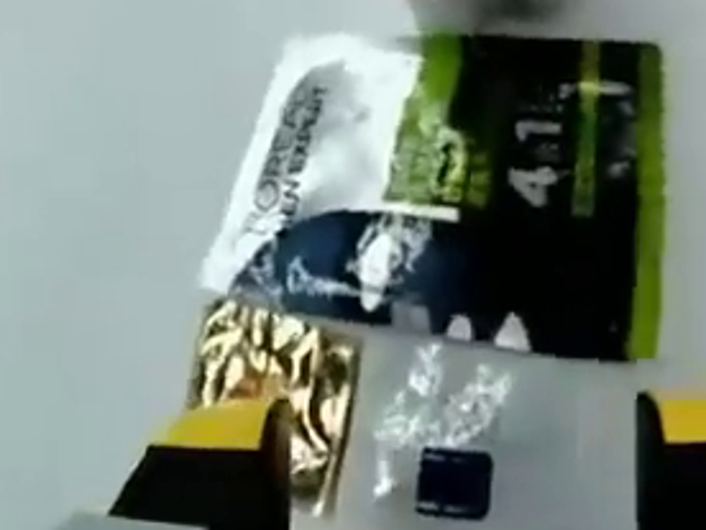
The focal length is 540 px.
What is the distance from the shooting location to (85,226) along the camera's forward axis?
0.788 ft

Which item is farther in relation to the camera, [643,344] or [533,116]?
[533,116]

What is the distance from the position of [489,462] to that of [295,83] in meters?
0.166

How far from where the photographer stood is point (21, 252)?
10.00 inches

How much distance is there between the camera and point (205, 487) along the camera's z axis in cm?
8.6

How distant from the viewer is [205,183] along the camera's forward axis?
0.725 ft

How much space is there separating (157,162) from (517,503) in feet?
0.658

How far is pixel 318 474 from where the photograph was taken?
0.558 ft

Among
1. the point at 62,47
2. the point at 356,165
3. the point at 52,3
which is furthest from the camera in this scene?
the point at 52,3

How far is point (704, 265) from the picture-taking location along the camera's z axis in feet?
0.479

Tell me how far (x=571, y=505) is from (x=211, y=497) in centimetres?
10.9

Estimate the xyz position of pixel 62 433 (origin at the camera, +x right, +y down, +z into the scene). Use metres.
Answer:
(-0.131, 0.080, 0.210)

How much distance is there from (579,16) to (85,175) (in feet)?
0.803

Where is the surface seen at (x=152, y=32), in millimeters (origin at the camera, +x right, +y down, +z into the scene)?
(-119, -125, 272)

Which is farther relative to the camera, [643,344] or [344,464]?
[344,464]

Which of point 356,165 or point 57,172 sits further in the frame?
point 57,172

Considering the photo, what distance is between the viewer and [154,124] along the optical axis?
24.5 centimetres

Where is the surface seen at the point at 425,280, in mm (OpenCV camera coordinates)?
(23, 5, 175)

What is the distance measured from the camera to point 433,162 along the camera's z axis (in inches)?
7.29

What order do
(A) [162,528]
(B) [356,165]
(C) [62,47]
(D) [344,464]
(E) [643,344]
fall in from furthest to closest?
(C) [62,47], (B) [356,165], (D) [344,464], (E) [643,344], (A) [162,528]

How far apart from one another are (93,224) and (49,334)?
0.057m

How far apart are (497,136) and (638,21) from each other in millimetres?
80

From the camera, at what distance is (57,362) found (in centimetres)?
22.3
